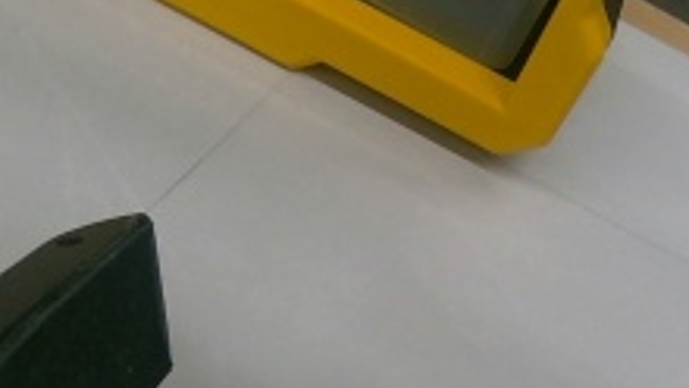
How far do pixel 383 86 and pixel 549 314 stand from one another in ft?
0.27

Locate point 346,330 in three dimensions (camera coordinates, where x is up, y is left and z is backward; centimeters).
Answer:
(-3.1, -0.1, -15.4)

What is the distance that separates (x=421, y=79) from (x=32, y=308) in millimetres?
147

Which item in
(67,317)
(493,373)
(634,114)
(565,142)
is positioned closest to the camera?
(67,317)

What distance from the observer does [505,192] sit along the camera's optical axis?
0.20 m

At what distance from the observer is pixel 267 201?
0.17 meters

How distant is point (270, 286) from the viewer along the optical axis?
15.7cm

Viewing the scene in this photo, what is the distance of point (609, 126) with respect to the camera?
0.24 meters

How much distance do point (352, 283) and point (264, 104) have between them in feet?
0.21

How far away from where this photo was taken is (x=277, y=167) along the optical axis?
0.601 feet

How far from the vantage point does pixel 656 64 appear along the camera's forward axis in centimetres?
29.3

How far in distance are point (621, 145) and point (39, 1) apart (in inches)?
7.51

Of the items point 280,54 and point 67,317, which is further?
point 280,54

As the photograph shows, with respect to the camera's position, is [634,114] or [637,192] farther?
[634,114]

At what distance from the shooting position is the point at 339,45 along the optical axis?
198 mm

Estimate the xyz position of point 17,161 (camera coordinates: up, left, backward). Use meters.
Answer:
(0.007, 0.072, -0.163)

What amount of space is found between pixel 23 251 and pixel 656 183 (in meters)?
0.19

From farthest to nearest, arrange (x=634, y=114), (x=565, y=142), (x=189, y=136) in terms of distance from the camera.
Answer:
(x=634, y=114), (x=565, y=142), (x=189, y=136)

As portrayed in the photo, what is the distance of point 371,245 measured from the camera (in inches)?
6.82

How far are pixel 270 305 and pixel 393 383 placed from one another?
0.105 ft

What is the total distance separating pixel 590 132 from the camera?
0.24m

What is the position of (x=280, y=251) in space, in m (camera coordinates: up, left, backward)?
(-0.014, 0.015, -0.165)

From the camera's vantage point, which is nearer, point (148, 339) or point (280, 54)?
point (148, 339)
